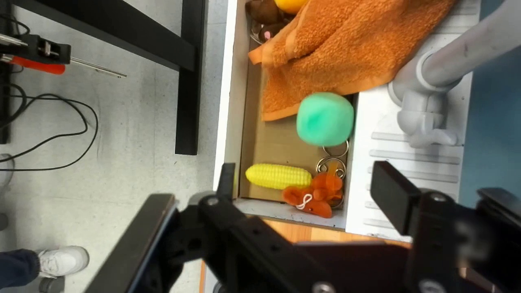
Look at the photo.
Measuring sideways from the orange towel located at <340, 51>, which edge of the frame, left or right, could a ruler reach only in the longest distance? left
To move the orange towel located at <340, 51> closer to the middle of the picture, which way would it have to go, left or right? left
